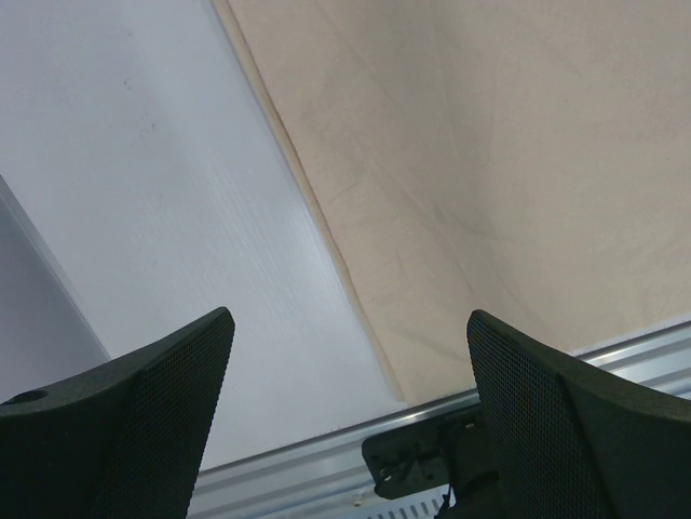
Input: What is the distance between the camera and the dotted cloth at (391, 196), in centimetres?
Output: I don't see the dotted cloth anywhere in the frame.
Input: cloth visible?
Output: yep
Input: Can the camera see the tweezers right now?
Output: nope
